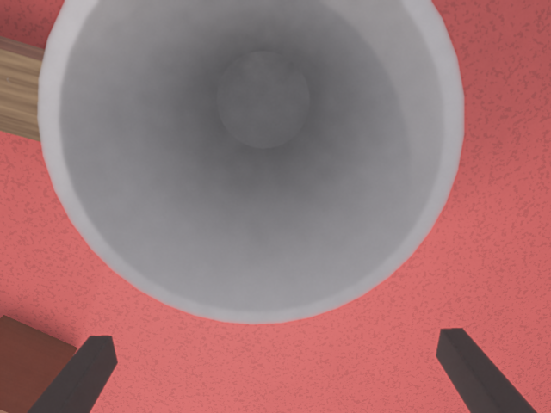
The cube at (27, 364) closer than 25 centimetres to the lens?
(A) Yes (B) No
A
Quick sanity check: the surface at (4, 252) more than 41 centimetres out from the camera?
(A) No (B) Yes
A
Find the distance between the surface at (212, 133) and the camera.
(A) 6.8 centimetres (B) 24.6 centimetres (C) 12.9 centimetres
C
